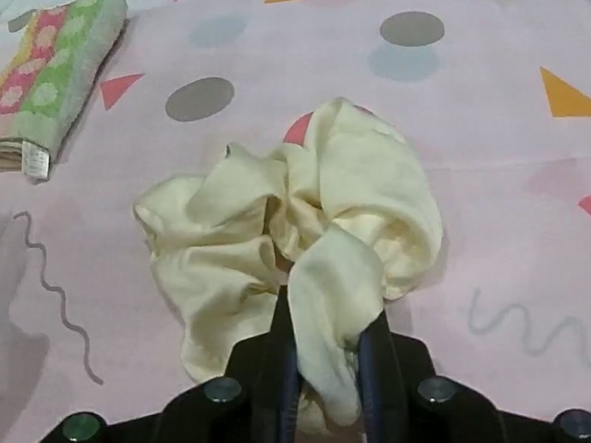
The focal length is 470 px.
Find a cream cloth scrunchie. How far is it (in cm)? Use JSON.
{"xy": [345, 204], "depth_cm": 11.2}
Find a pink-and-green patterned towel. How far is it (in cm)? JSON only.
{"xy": [34, 102], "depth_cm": 18.5}
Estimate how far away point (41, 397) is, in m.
0.12
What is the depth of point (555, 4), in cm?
21.6
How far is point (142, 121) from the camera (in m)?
0.20
